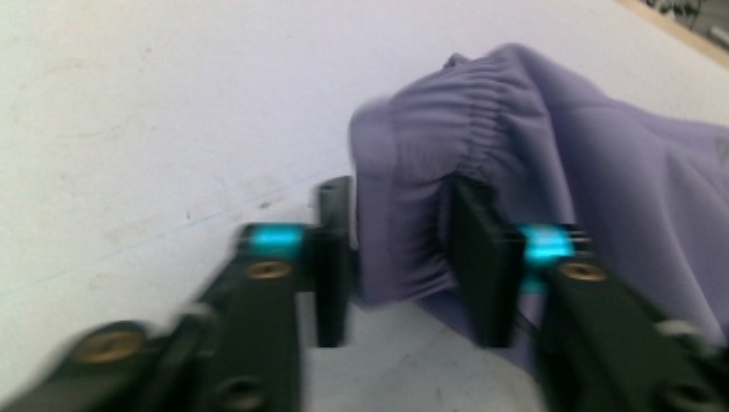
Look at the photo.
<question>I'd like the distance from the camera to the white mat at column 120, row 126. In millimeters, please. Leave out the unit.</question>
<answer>172</answer>
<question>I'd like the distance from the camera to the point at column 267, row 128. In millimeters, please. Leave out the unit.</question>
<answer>189</answer>
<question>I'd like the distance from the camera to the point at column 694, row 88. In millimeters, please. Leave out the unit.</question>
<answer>307</answer>
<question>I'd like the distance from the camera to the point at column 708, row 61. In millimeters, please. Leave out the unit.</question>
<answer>345</answer>
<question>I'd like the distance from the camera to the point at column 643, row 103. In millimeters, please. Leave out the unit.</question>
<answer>277</answer>
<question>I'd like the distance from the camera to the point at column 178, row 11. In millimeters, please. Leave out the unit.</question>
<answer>233</answer>
